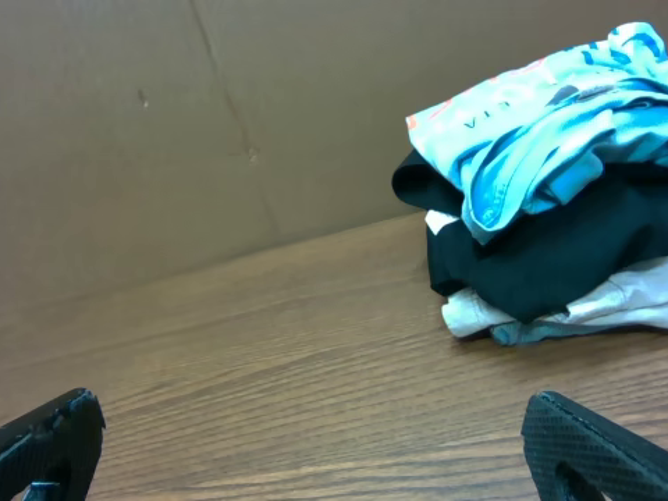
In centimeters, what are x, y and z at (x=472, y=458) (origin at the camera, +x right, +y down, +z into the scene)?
(8.5, 12.8, 28.1)

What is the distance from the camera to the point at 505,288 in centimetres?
31.5

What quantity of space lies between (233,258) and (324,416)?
1.209ft

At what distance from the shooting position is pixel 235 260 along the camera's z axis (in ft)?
2.13

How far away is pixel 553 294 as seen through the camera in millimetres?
304

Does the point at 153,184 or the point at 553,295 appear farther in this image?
the point at 153,184

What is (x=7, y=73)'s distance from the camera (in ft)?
1.71

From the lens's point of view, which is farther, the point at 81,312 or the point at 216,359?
the point at 81,312

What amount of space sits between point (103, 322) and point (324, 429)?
0.40m

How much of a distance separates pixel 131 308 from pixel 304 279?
0.813 ft

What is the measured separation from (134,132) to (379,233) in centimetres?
34.2

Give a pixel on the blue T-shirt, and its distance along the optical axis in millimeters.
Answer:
[567, 112], 315 millimeters

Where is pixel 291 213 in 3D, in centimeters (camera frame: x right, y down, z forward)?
(-6.0, -5.2, 63.2)

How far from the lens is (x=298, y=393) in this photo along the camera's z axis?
0.37m

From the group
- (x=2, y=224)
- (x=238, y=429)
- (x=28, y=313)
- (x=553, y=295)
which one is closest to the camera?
(x=553, y=295)

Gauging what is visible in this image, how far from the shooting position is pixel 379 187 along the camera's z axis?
0.62m

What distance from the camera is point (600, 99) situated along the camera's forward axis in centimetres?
31.2

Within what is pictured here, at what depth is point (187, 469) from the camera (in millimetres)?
329
